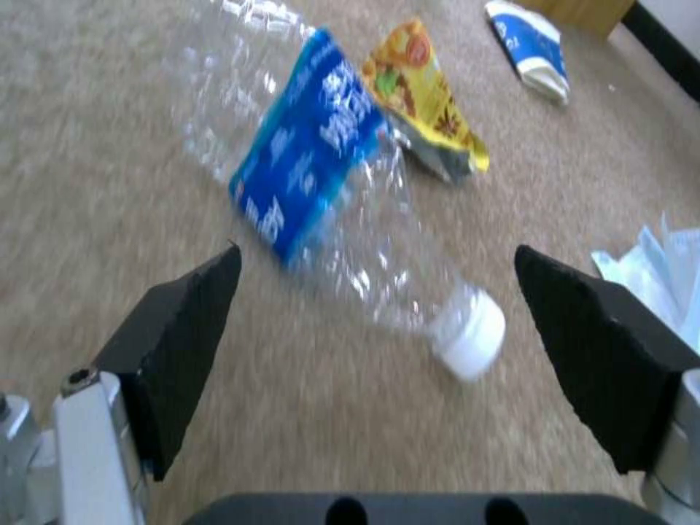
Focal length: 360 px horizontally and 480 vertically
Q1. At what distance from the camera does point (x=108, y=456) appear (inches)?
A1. 2.2 in.

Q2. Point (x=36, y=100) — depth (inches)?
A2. 6.7 in.

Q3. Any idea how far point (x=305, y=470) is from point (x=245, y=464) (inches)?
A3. 0.9 in.

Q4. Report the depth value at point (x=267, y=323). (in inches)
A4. 6.3 in.

